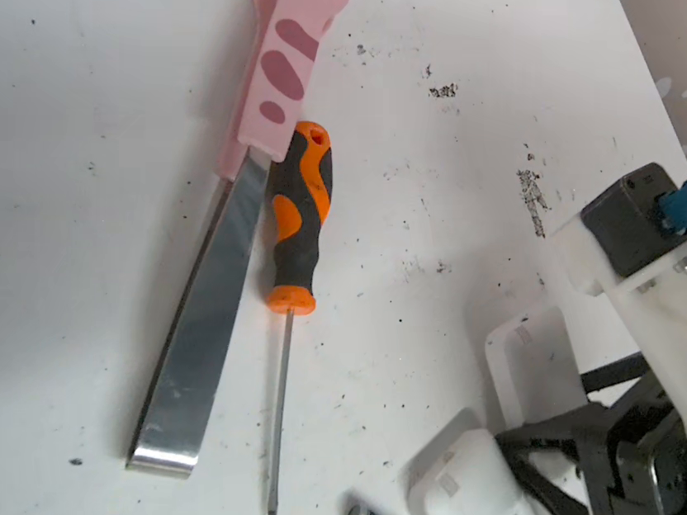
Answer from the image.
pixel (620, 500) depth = 20.1 centimeters.
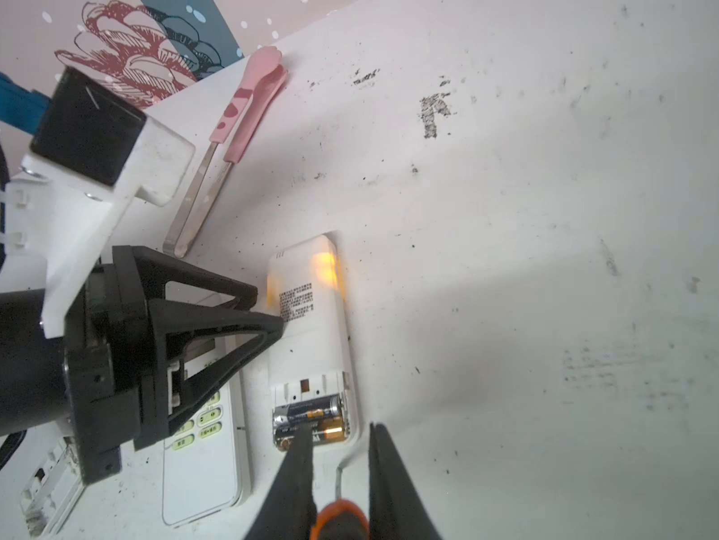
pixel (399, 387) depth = 17.8 centimeters.
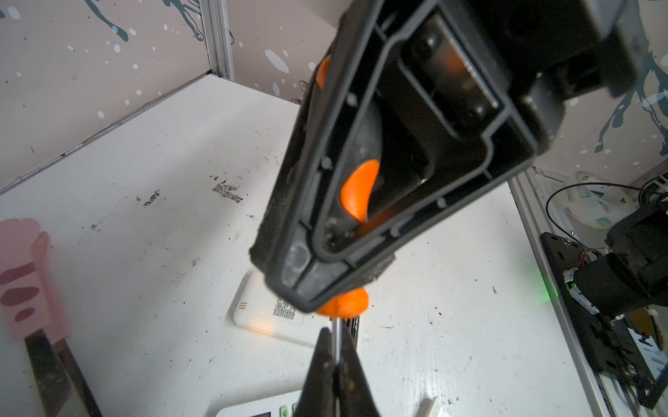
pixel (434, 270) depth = 32.5 centimeters.
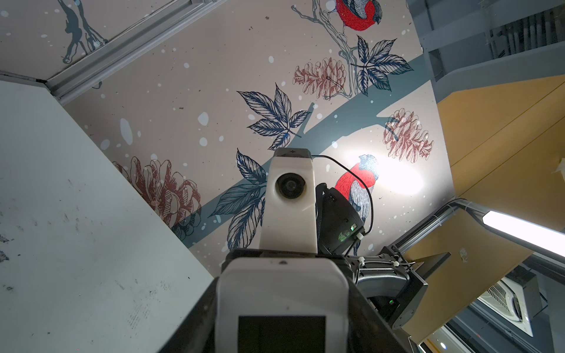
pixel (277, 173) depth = 13.4 centimeters.
